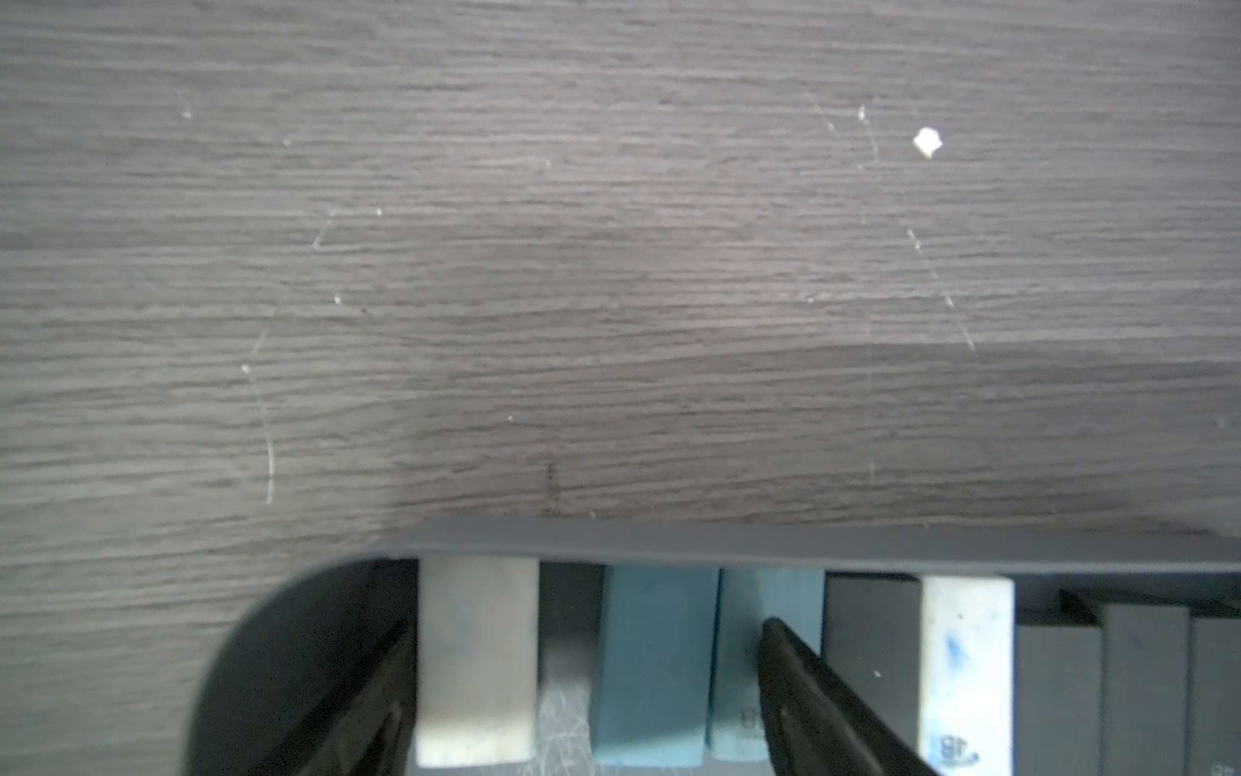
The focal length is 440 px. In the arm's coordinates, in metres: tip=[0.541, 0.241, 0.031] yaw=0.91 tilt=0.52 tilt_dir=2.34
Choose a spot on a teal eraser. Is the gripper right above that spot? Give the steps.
Teal eraser: at (654, 665)
Going straight down, the gripper lands at: (603, 638)
Offset right in the image ≈ 0.011 m
Offset up in the image ≈ -0.003 m
Image right, in the arm's axes = (cos(yaw), sin(yaw)) = (cos(0.91), sin(0.91)) = (0.614, 0.790)
Image up, in the arm's axes = (-sin(yaw), cos(yaw)) = (-0.790, 0.614)
Move = offset right × image right + offset up × image up = 0.011 × (0.614, 0.790) + (-0.003) × (-0.790, 0.614) = (0.009, 0.007) m
Target = tip + move = (0.541, 0.241) + (0.009, 0.007) = (0.550, 0.248) m
Length of the move = √(0.009² + 0.007²) = 0.011 m
Lined up (within 0.02 m)? 0.011 < 0.02, so yes
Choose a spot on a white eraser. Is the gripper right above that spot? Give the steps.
White eraser: at (476, 658)
Going straight down, the gripper lands at: (603, 638)
Offset right in the image ≈ -0.026 m
Offset up in the image ≈ 0.000 m
Image right, in the arm's axes = (cos(yaw), sin(yaw)) = (cos(0.91), sin(0.91)) = (0.614, 0.790)
Image up, in the arm's axes = (-sin(yaw), cos(yaw)) = (-0.790, 0.614)
Move = offset right × image right + offset up × image up = -0.026 × (0.614, 0.790) + 0.000 × (-0.790, 0.614) = (-0.016, -0.021) m
Target = tip + move = (0.541, 0.241) + (-0.016, -0.021) = (0.525, 0.220) m
Length of the move = √((-0.016)² + (-0.021)²) = 0.026 m
Lined up (within 0.02 m)? 0.026 ≥ 0.02, so no
